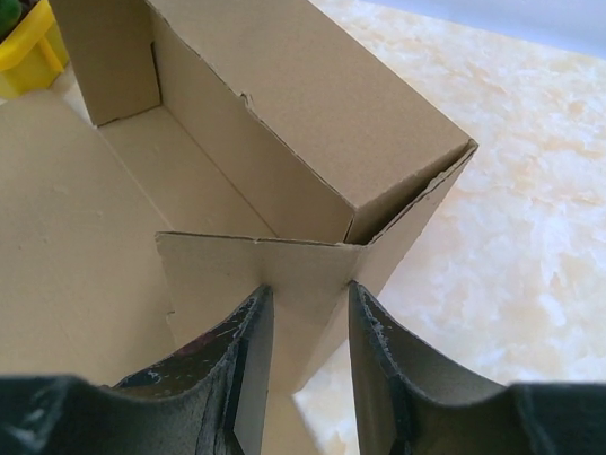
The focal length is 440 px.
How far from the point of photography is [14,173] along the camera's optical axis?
1.160 ft

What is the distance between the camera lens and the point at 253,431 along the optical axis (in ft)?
0.329

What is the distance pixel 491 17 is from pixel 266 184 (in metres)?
0.334

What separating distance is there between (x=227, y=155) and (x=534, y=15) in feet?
1.168

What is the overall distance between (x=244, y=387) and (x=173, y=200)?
0.277m

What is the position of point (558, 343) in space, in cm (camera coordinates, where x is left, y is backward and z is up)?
(-17.9, -29.9, -8.2)

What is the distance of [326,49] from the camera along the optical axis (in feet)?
0.645

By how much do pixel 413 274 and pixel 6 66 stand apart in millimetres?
336

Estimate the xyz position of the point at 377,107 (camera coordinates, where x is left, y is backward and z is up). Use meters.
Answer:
(-0.031, -0.182, 0.049)

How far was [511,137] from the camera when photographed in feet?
1.265

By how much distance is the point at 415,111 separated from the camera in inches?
7.25

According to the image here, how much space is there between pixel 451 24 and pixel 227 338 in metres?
0.461

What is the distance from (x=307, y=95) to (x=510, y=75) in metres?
0.328

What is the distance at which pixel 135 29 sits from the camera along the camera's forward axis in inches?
12.62

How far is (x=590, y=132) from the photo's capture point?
39.1 cm

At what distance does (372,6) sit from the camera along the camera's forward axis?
463 mm

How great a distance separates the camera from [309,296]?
0.157 metres

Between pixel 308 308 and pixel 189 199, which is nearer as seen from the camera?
pixel 308 308

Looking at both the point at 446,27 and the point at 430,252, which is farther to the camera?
the point at 446,27

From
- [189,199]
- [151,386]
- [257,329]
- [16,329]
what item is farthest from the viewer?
[189,199]

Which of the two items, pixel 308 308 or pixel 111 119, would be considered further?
pixel 111 119

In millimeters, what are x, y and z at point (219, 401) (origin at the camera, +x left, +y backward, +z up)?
(12, -64, -25)

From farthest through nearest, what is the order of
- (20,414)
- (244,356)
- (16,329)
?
(16,329)
(244,356)
(20,414)
